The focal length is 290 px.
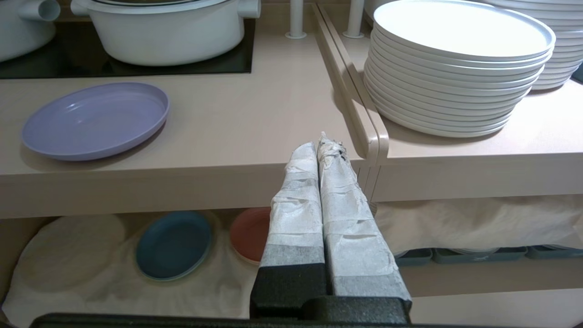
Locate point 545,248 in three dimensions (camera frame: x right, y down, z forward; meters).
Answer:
(0.728, 0.237, 0.839)

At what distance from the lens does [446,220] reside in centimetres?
65.3

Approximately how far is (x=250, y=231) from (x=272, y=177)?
42.3 centimetres

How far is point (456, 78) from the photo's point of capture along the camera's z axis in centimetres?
34.3

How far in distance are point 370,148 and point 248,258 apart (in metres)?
0.447

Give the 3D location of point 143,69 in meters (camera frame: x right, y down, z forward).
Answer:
(-0.296, -0.191, 0.568)

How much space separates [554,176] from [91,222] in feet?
3.371

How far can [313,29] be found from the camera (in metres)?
0.722

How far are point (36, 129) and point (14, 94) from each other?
0.162 metres

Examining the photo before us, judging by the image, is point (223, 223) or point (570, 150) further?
point (223, 223)

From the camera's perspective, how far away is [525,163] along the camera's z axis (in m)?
0.405

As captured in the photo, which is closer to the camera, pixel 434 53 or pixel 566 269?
pixel 434 53

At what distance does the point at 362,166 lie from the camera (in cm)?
38.4

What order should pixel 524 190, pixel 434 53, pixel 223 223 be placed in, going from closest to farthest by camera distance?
pixel 434 53, pixel 524 190, pixel 223 223

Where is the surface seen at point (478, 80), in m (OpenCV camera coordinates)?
(0.216, -0.101, 0.340)

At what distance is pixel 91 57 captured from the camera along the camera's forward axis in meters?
0.605

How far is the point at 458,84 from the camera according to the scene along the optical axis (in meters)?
0.346

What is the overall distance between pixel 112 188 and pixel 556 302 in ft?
3.462

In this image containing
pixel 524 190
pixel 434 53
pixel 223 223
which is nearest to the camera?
pixel 434 53

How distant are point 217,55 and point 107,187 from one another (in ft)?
1.141

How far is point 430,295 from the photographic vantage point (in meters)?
0.734

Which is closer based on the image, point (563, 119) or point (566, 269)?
point (563, 119)

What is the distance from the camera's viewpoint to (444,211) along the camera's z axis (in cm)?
63.9
